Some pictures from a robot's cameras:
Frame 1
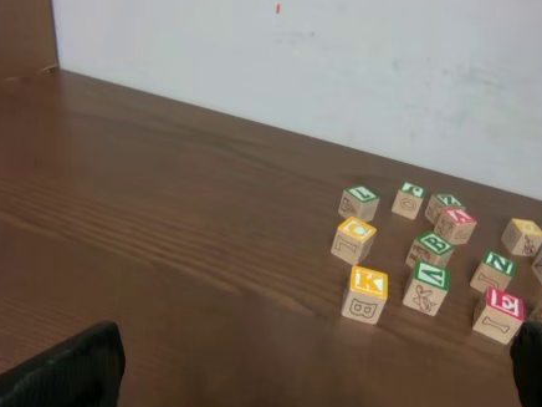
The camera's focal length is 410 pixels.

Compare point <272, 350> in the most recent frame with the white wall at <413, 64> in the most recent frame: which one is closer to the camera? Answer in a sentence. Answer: Between point <272, 350> in the most recent frame and the white wall at <413, 64> in the most recent frame, the one that comes first in depth is point <272, 350> in the most recent frame.
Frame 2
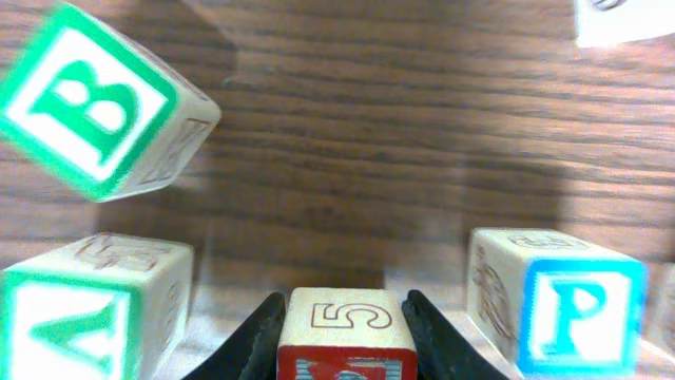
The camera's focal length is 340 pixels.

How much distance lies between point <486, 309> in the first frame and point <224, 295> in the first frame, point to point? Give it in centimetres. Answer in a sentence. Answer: The distance from point <486, 309> in the first frame to point <224, 295> in the first frame is 21.4 centimetres.
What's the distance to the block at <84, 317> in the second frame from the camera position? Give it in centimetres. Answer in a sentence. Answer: Relative to the camera, the block at <84, 317> in the second frame sits at a depth of 7.4 centimetres.
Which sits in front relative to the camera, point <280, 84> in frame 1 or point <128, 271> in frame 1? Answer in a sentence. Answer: Of point <280, 84> in frame 1 and point <128, 271> in frame 1, the camera is closer to point <128, 271> in frame 1.
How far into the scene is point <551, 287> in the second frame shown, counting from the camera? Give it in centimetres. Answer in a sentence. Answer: Point <551, 287> in the second frame shown is at a depth of 8.1 centimetres.
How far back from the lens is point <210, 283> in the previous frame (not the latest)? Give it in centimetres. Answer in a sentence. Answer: Along the camera's viewing axis, point <210, 283> in the previous frame (not the latest) is 33.7 centimetres out.
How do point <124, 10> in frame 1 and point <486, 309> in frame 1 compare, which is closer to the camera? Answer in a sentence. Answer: Between point <124, 10> in frame 1 and point <486, 309> in frame 1, the one more in the foreground is point <486, 309> in frame 1.
